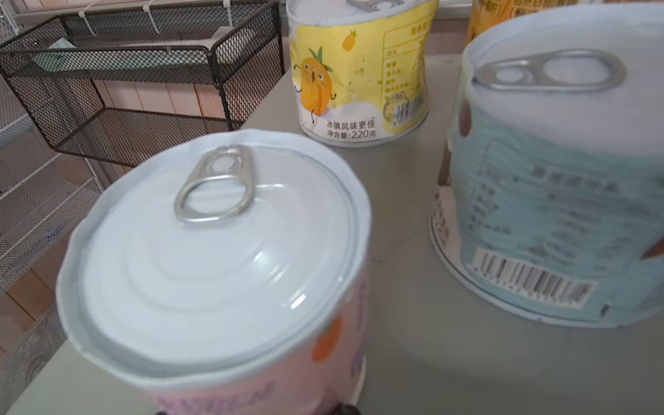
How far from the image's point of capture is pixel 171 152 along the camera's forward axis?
10.1 centimetres

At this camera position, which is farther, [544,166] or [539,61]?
[539,61]

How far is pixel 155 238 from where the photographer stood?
0.079 m

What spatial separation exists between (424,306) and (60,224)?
0.590 m

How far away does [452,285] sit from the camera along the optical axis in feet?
0.463

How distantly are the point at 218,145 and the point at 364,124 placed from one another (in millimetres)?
106

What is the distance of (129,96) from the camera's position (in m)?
0.524

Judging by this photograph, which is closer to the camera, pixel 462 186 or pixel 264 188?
pixel 264 188

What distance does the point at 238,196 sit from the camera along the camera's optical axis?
0.088 metres

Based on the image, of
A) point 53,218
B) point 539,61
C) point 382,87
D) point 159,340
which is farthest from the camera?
point 53,218

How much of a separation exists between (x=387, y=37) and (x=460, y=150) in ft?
0.244

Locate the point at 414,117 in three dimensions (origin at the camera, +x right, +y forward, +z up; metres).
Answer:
(0.040, 0.206, 0.044)

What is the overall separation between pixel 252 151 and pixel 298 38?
0.107 meters

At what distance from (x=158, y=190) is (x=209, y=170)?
0.015 m

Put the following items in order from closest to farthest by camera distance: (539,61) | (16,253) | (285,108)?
(539,61), (285,108), (16,253)

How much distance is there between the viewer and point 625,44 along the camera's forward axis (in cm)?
12.3

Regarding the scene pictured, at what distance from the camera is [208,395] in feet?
0.193

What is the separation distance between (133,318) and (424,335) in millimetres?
95

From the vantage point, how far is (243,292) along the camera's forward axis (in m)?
0.068

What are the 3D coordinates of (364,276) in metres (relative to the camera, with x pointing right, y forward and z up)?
(0.006, 0.077, -0.014)

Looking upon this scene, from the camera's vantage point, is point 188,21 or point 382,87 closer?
point 382,87

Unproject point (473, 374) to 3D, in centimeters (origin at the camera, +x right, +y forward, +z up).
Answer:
(4.1, 11.8, -4.8)

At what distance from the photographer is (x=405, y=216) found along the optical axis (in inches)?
6.56
